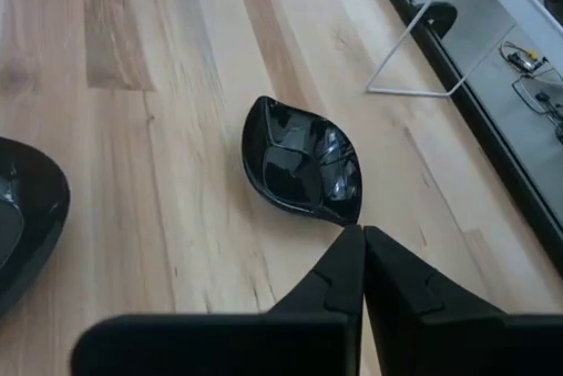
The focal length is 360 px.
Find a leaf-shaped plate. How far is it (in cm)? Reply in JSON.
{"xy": [304, 159], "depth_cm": 24.7}
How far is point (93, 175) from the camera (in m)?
0.202
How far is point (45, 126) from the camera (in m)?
0.206
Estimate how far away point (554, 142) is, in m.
2.353
